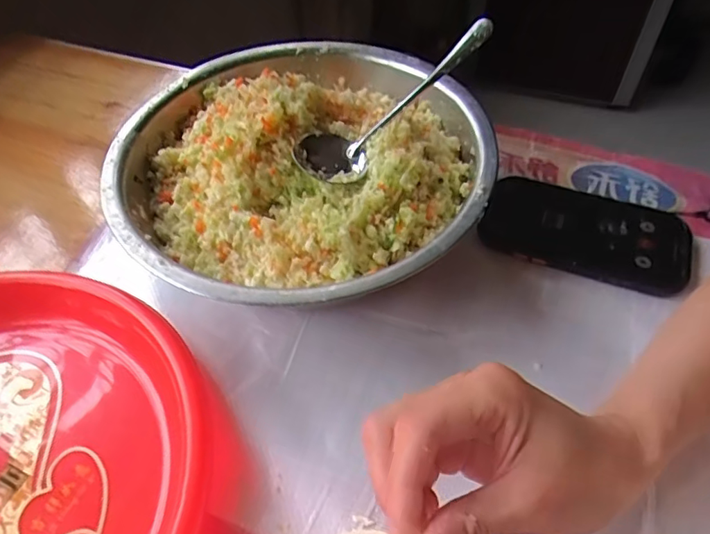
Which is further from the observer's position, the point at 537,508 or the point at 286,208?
the point at 286,208

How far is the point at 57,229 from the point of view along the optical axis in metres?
0.45

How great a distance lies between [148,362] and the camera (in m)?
0.34

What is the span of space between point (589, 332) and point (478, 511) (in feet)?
0.68

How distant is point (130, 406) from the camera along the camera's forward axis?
33.5cm

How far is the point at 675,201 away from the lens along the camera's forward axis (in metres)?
0.45

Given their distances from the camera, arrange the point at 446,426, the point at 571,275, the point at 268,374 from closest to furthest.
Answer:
1. the point at 446,426
2. the point at 268,374
3. the point at 571,275

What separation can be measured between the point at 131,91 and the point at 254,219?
1.103ft

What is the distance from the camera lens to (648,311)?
38.1 cm

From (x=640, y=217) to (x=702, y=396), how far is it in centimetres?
19.0

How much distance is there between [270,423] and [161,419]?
0.07 m

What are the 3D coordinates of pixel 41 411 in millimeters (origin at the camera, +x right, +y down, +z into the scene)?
(-203, 93, 341)

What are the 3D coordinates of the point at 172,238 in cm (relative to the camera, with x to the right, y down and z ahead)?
(-13.0, -2.0, 37.8)

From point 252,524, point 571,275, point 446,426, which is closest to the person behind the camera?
point 446,426

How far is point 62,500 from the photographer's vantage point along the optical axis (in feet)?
1.00

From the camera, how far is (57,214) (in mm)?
465

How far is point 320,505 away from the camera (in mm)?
302

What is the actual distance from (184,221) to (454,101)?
23.1 centimetres

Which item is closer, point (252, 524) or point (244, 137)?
point (252, 524)

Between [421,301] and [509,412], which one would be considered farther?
[421,301]

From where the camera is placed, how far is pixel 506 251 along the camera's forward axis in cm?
41.1

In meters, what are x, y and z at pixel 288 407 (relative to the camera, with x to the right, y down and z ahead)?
(-0.043, 0.090, 0.339)

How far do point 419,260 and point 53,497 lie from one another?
0.840ft
